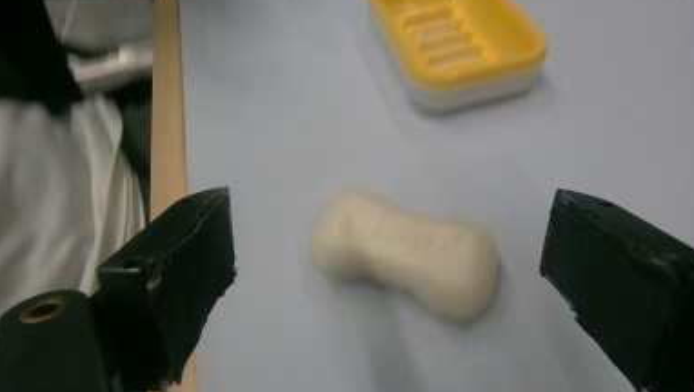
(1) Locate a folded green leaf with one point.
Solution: I don't see a folded green leaf.
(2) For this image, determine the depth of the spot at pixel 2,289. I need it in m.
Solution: 0.239 meters
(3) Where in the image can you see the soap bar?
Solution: 406,253
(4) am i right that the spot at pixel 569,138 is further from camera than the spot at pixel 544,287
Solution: yes
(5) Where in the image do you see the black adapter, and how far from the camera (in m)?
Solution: I can't see the black adapter here.
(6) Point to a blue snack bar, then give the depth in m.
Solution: I can't find the blue snack bar in this picture.
